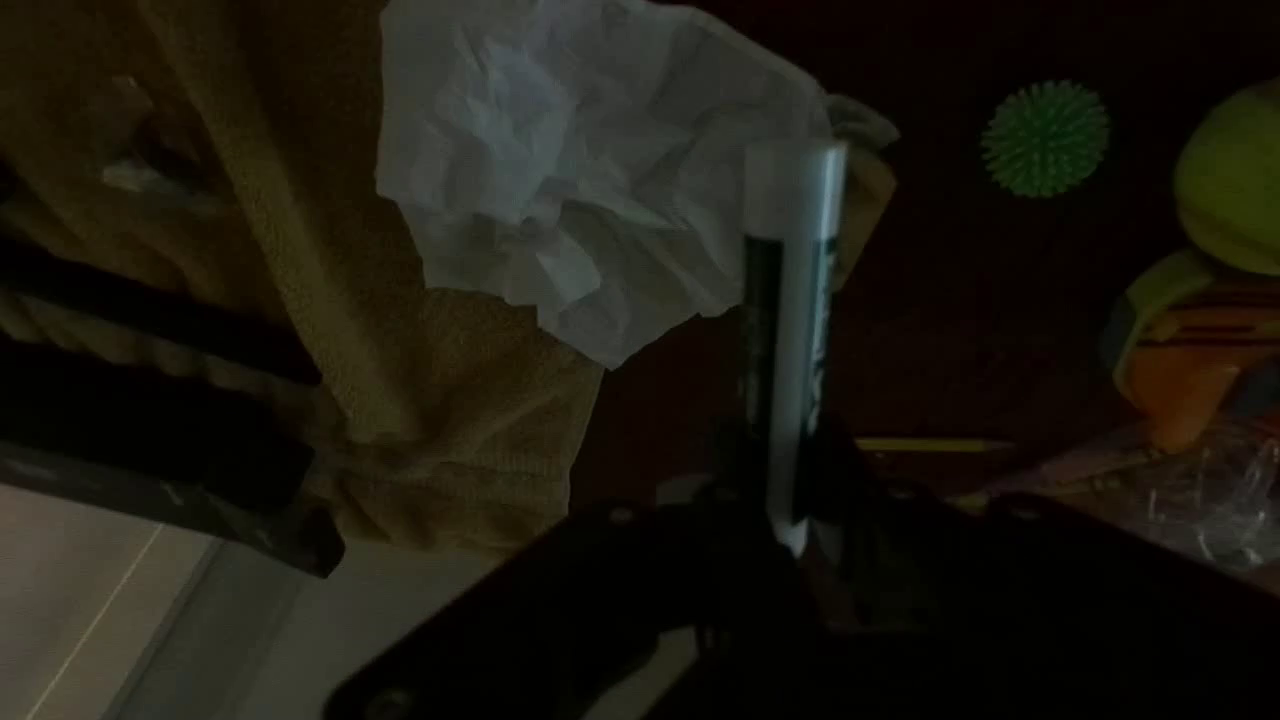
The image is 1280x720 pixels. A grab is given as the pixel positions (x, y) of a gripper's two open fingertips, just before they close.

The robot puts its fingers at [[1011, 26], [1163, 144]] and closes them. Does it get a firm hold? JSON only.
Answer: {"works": false, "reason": "slips"}

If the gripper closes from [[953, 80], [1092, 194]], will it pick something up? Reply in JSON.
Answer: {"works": true}

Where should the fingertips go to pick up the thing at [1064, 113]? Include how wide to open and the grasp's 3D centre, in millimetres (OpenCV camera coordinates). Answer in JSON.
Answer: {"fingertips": [[954, 166], [1136, 84]], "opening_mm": 61, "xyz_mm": [142, -85, 264]}

